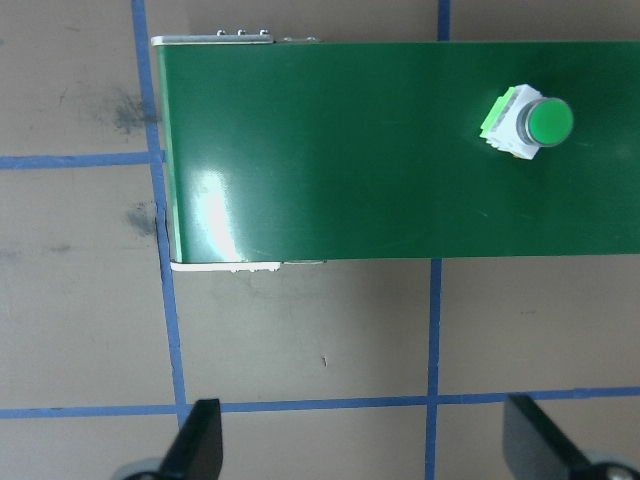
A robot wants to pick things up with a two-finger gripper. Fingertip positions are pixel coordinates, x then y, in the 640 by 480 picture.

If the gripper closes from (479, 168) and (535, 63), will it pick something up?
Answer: Yes

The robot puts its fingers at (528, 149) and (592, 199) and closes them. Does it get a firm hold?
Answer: No

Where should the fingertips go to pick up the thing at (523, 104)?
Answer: [[484, 100], [552, 150]]

